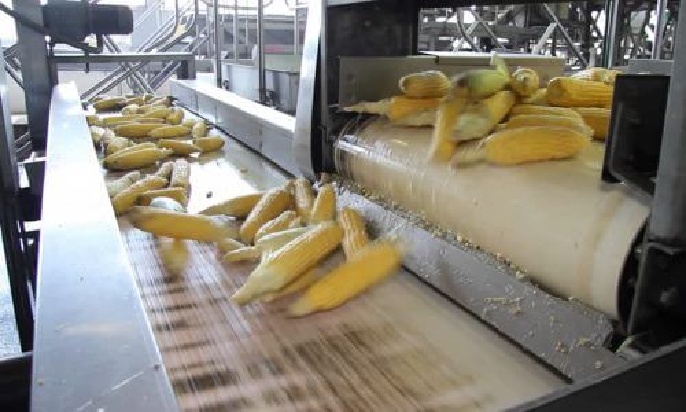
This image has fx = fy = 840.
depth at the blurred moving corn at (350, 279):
4.4 ft
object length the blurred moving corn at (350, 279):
0.7 ft
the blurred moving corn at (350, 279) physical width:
0.2 ft
